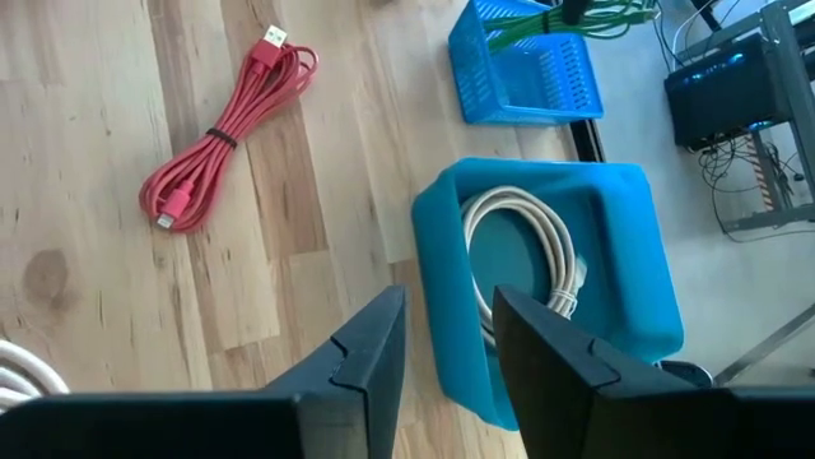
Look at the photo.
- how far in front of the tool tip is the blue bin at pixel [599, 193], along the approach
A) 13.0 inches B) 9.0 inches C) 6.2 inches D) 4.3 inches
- A
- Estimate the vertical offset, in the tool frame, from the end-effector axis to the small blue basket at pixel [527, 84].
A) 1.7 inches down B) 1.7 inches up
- B
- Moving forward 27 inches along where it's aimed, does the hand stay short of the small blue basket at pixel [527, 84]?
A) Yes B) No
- B
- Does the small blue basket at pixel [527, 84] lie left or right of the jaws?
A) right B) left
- A
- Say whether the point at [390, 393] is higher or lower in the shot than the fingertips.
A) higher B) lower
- B
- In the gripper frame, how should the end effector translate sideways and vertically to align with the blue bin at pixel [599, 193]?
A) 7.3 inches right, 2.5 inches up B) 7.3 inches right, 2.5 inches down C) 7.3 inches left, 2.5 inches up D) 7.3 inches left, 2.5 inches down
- B
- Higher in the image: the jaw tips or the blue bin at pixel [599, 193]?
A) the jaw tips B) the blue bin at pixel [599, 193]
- B
